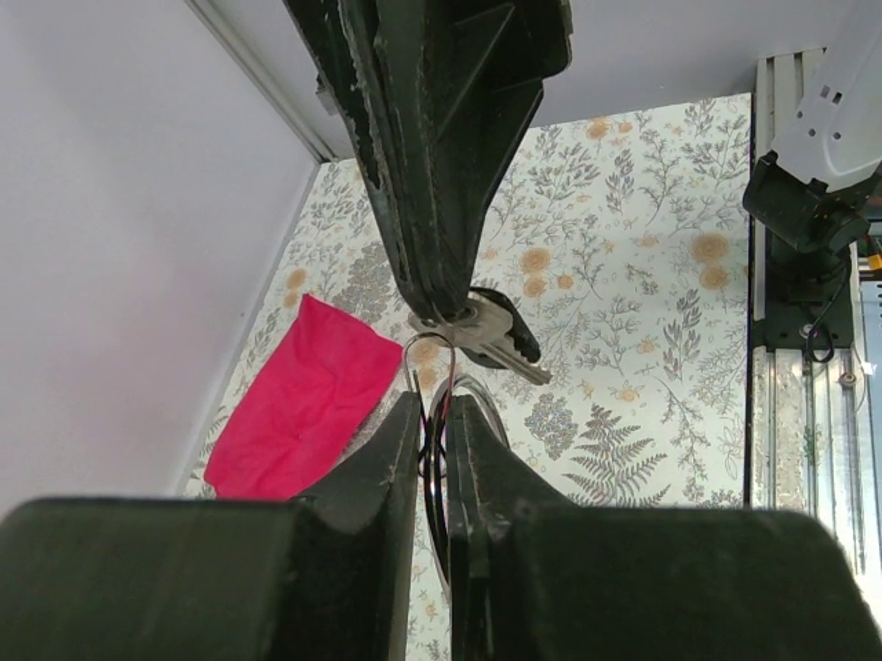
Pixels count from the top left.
gap fingertips the small silver key at column 478, row 333 - 31 mm.
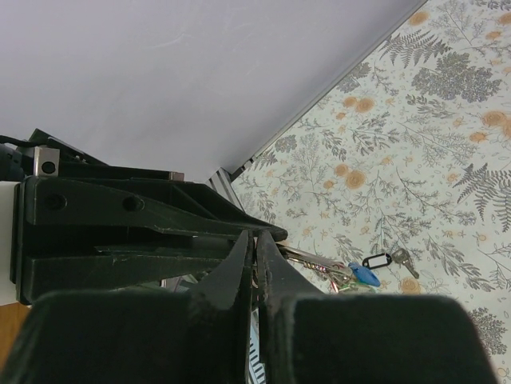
gap fingertips the small silver key - 425 mm.
